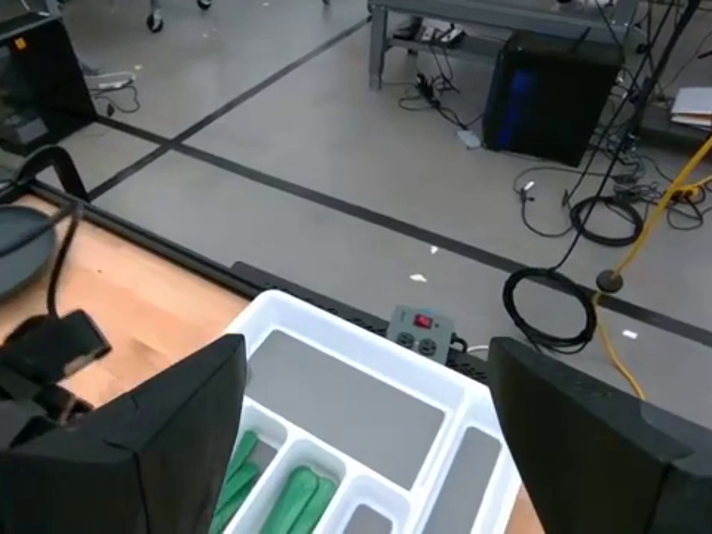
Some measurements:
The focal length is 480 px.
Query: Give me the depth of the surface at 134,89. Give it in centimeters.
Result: 284.2 centimeters
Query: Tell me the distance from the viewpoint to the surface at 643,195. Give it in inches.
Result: 85.7 inches
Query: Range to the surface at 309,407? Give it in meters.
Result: 0.480 meters
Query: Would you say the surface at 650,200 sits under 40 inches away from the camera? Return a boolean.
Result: false
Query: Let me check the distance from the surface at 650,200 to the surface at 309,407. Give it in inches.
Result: 85.8 inches
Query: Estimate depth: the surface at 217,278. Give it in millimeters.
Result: 596 millimeters
